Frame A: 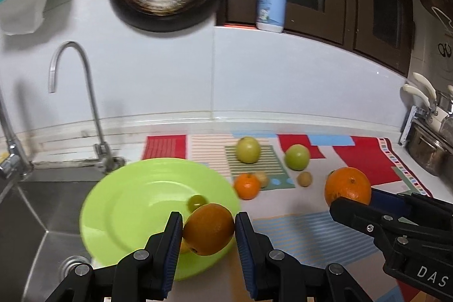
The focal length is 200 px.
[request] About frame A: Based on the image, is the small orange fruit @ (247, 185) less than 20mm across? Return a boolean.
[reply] false
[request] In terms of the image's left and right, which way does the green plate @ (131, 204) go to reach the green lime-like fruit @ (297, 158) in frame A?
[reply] right
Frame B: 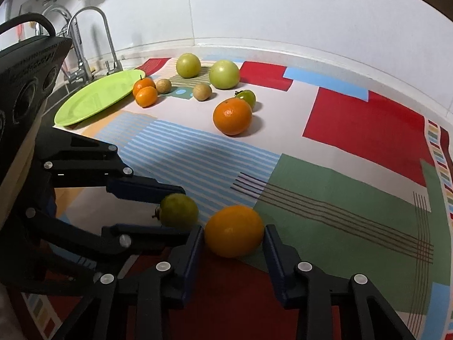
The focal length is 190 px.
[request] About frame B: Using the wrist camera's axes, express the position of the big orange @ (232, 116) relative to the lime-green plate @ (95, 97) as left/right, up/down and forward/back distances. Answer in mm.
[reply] 304mm to the right, 119mm down, 141mm back
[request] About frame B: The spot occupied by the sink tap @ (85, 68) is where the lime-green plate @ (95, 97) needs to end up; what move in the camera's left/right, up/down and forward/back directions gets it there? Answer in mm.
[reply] 250mm to the left, 230mm up, 160mm forward
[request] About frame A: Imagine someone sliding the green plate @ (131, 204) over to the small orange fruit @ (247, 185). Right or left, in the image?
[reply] right
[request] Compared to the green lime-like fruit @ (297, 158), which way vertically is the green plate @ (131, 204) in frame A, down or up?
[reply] down
